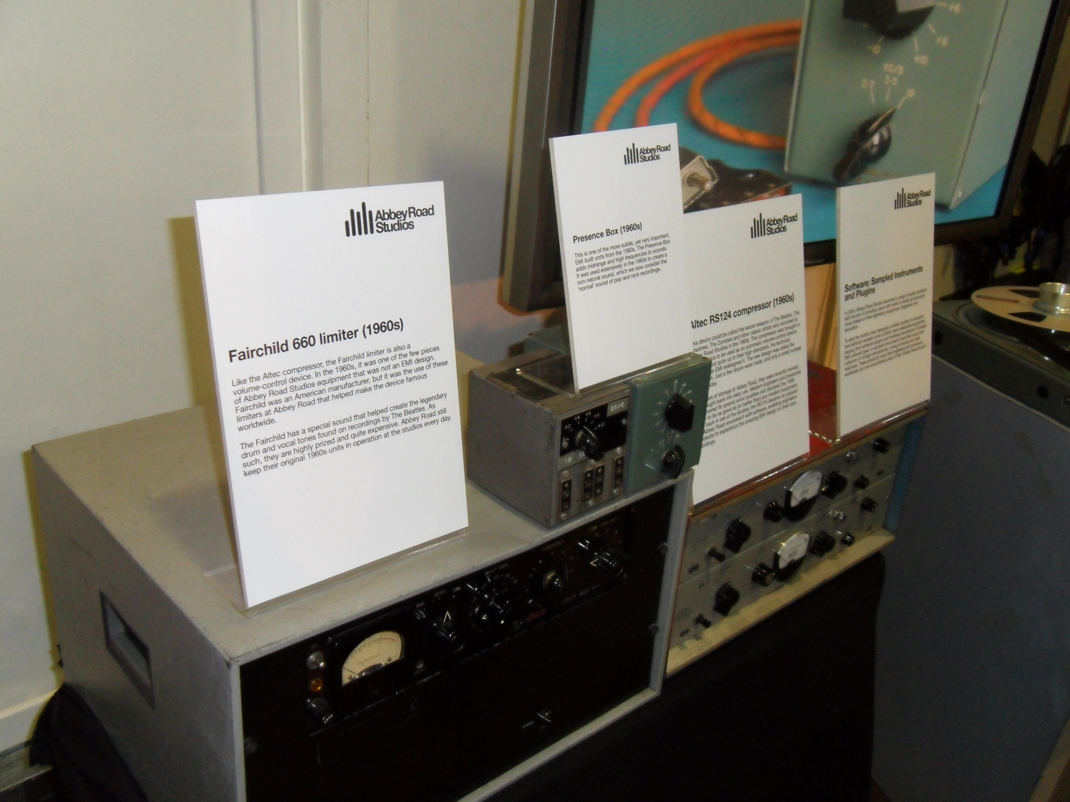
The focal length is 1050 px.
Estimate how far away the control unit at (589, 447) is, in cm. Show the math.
Edges: (467, 433), (703, 433)
True size ≈ 22.7 cm
Apparent size = 703 − 467 = 236 px
Distance = focal length × true size ÷ apparent size = 1050 × 22.7 ÷ 236 = 101.0 cm
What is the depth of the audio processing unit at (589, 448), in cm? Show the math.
Edges: (466, 434), (703, 434)
True size ≈ 22.8 cm
Apparent size = 703 − 466 = 237 px
Distance = focal length × true size ÷ apparent size = 1050 × 22.8 ÷ 237 = 101.0 cm
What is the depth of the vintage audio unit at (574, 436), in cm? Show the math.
Edges: (466, 433), (703, 433)
True size ≈ 22.8 cm
Apparent size = 703 − 466 = 237 px
Distance = focal length × true size ÷ apparent size = 1050 × 22.8 ÷ 237 = 101.0 cm
